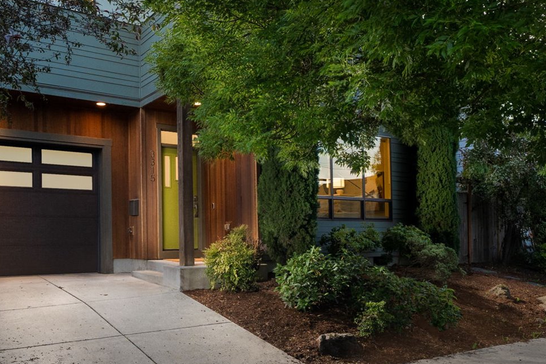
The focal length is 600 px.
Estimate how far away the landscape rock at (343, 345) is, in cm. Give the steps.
Edge pixels: (318, 346), (362, 346)
Real span ≈ 40.8 cm
Apparent span = 362 - 318 = 44 px
Distance from the camera = focal length × real span / apparent span = 600 × 40.8 / 44 = 556.4 cm
